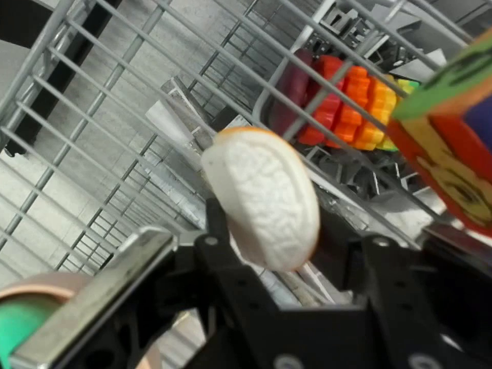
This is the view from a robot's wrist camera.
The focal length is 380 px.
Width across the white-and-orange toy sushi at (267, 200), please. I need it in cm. Just about 3.6 centimetres.
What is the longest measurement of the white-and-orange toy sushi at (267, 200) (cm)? 6.2 centimetres or so.
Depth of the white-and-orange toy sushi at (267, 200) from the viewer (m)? 0.146 metres or so.
